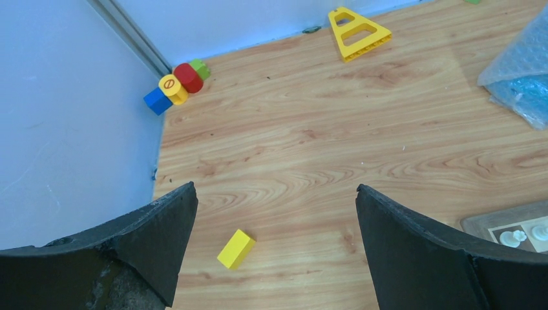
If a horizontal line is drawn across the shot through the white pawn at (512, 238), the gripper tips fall above it.
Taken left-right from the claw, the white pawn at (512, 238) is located 257 mm to the right.
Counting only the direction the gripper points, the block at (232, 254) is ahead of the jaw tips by 57 mm.
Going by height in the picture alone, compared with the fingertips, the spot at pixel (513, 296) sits lower.
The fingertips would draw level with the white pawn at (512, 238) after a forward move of 42 mm.
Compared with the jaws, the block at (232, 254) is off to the left.
